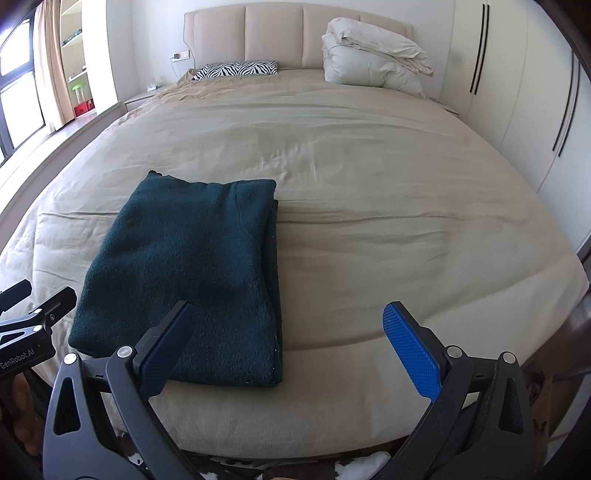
Question: For pixel column 376, row 252 and pixel column 236, row 321, how much farther from the camera is the first in inches?
Answer: 3.9 inches

Question: Pixel column 376, row 252 to pixel column 334, row 133, how far in inches?
Answer: 15.5 inches

Question: Would pixel column 176, row 160 be farther from the viewpoint than pixel column 334, row 133? Reply YES or NO.
Answer: NO

Question: From the camera, how far is pixel column 278, row 317 in inches?
Answer: 8.0 inches

Question: How far is pixel column 176, row 160 located from pixel column 236, row 321 in inches?
Answer: 15.9 inches

